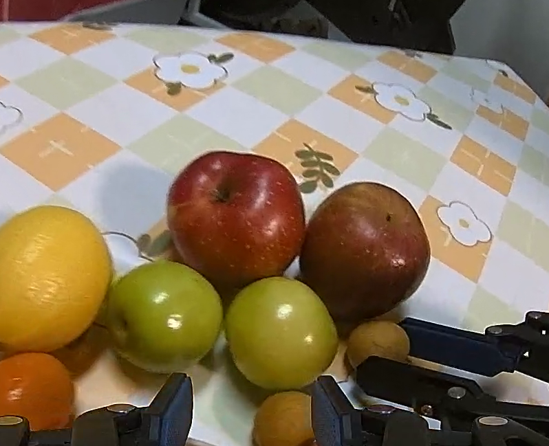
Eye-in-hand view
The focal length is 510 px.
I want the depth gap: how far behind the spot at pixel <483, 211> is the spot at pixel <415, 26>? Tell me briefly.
About 77.3 cm further away.

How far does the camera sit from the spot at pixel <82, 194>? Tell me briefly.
26.7 cm.

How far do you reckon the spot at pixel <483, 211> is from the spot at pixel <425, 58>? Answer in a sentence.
I get 24.3 cm.

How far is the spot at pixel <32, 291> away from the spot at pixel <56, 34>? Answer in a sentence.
They're about 28.9 cm apart.

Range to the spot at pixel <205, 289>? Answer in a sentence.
That's 20.1 cm.

